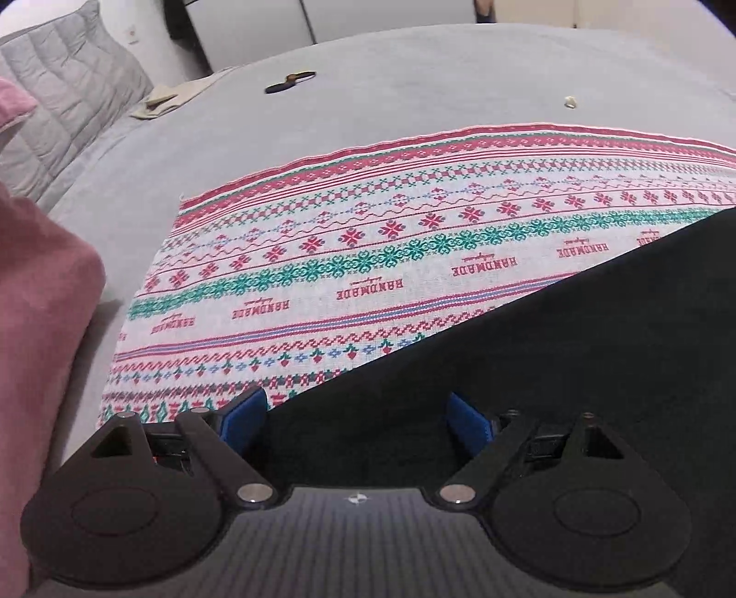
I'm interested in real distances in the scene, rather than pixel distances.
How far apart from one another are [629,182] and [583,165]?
0.143 ft

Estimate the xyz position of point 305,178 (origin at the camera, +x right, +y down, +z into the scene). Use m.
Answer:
(-0.043, -0.117, 0.277)

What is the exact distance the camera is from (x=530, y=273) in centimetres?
17.0

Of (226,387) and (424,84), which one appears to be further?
(424,84)

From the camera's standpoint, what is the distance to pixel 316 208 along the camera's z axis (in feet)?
0.810

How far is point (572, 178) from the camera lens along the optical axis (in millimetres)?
210

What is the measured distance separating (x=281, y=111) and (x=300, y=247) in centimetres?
32.1

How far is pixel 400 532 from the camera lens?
5.0 centimetres

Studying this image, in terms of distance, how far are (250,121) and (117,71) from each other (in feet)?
3.054

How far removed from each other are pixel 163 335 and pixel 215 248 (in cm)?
8.1

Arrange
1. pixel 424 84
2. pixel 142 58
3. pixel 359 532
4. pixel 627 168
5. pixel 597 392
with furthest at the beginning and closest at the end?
pixel 142 58
pixel 424 84
pixel 627 168
pixel 597 392
pixel 359 532

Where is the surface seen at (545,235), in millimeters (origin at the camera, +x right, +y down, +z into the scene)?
(116, -48, 183)

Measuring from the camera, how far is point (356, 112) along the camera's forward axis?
35.4 centimetres

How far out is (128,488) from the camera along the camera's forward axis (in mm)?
52

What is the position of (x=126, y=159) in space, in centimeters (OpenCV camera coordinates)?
(-47.4, -31.9, 54.1)

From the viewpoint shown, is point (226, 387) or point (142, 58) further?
point (142, 58)

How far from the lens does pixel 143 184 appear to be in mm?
399

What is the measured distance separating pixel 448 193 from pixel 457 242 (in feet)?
0.166

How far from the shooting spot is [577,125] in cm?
25.8

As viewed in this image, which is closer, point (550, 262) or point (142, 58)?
point (550, 262)

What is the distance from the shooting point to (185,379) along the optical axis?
7.16 inches

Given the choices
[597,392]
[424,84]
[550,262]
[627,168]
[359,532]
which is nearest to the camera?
[359,532]

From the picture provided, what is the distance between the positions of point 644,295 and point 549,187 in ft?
0.365
